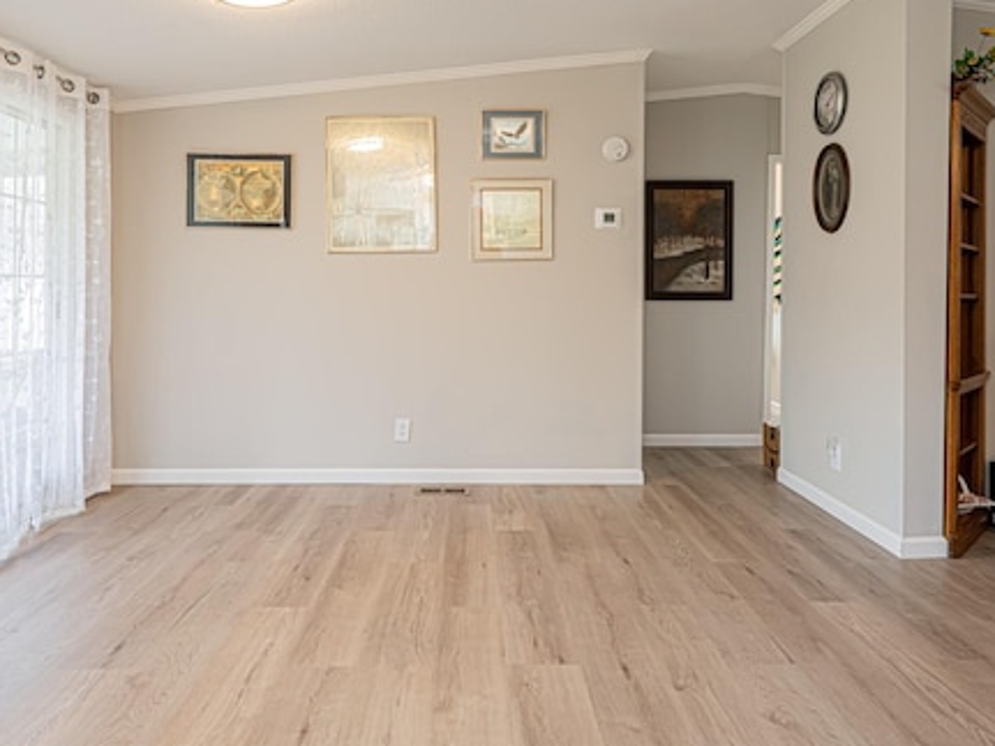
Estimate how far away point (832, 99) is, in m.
4.004
